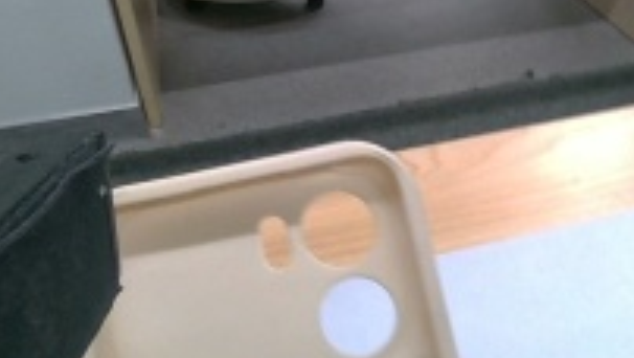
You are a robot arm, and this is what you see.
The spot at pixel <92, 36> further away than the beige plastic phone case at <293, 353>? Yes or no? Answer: yes
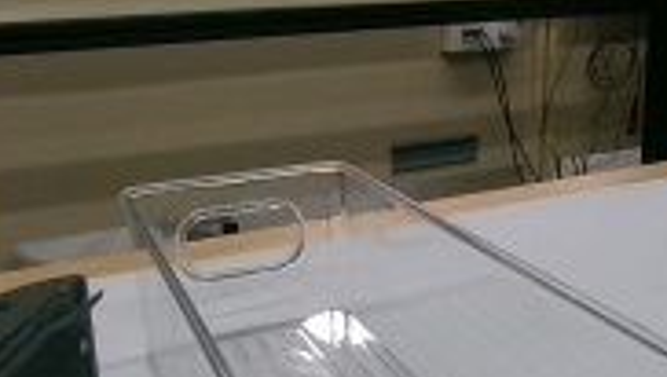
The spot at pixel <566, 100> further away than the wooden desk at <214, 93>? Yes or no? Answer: yes
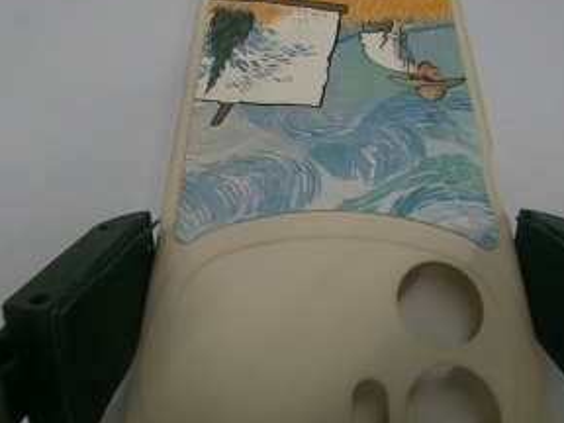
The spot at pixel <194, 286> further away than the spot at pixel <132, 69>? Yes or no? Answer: no
